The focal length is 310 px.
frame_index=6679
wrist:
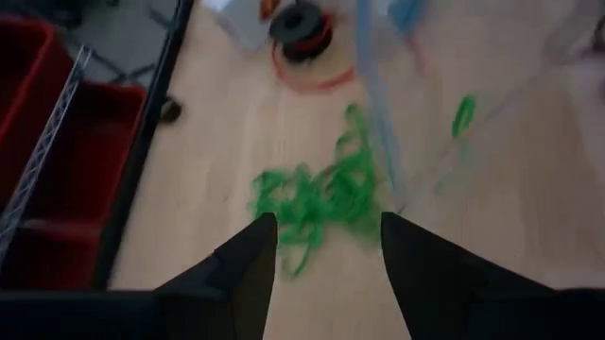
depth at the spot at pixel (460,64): 27 cm
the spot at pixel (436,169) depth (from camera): 24 cm
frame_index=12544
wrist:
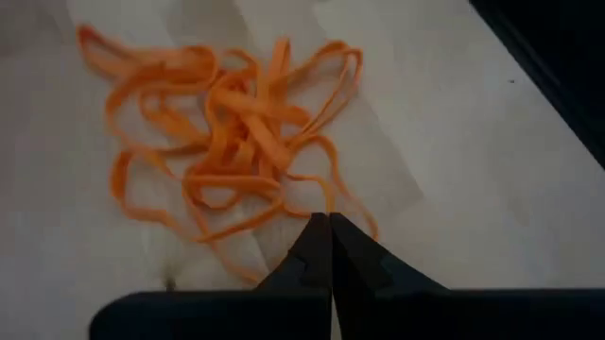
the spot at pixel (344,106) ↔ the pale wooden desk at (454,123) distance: 7 cm
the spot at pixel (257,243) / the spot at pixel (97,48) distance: 13 cm
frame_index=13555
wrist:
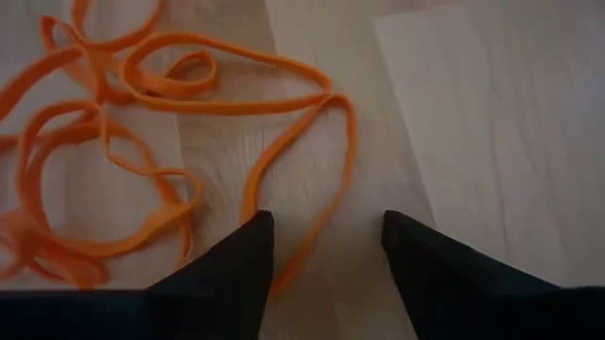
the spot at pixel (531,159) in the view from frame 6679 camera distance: 22 cm
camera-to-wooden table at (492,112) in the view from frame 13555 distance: 11 cm
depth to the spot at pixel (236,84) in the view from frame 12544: 15 cm
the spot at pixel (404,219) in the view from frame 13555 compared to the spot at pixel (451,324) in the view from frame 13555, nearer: the spot at pixel (451,324) in the view from frame 13555
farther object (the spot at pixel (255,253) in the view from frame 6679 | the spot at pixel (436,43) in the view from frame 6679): the spot at pixel (436,43) in the view from frame 6679
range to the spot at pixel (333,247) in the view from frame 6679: 26 cm
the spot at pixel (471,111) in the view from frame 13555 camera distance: 11 cm
